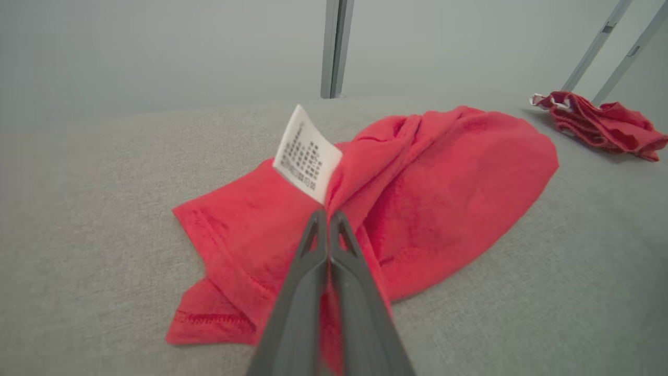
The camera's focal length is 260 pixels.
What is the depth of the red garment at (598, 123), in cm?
37.2
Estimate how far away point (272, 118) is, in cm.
34.0
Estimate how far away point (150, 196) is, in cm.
21.6
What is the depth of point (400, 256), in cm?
17.1
